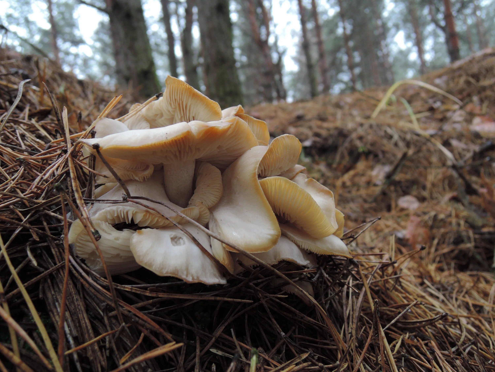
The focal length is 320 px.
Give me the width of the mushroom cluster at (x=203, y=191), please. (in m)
~0.117m
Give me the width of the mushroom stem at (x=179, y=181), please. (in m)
~0.015m
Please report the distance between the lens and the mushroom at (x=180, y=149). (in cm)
~14.2cm
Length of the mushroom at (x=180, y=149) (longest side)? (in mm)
~76mm
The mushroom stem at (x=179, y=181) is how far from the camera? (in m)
~0.162m
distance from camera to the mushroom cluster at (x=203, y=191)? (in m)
~0.158m
